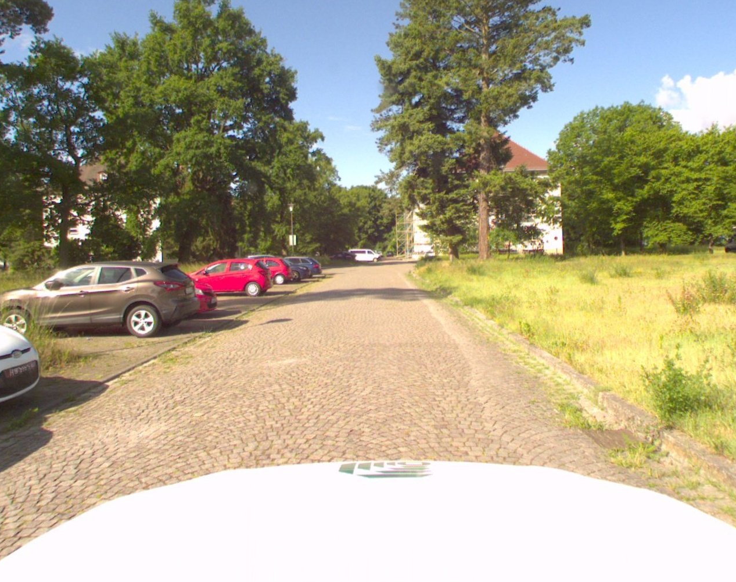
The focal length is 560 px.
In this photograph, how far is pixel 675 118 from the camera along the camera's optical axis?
202 feet

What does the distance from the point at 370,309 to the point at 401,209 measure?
3279 centimetres

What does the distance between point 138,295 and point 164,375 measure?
14.6ft

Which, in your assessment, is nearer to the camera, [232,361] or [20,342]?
[20,342]

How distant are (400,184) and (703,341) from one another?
1480 inches

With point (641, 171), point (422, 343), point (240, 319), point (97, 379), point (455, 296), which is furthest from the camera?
point (641, 171)

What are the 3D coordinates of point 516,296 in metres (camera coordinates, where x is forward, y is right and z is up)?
(16.16, 4.25, -0.13)

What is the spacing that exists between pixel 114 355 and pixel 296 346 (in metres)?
3.20

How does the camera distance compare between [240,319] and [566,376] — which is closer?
[566,376]

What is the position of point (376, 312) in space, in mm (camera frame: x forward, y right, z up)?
(14216, 195, -512)

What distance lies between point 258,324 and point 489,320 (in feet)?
17.2

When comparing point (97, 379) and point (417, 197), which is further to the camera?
point (417, 197)

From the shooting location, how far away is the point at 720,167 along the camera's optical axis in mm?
36926

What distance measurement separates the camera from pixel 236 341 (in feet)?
34.8

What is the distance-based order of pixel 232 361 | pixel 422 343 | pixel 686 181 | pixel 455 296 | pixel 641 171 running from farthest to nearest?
pixel 641 171
pixel 686 181
pixel 455 296
pixel 422 343
pixel 232 361

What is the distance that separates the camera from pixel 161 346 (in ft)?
35.5

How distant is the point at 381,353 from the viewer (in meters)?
8.76

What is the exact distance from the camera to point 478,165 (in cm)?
4629

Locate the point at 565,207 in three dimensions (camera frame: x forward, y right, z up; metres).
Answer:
(70.06, 24.83, 10.40)

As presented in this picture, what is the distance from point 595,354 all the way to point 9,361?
7035 mm

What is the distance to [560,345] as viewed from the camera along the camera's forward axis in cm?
823

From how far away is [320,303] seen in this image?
17669 millimetres

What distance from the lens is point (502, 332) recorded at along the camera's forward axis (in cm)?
1052
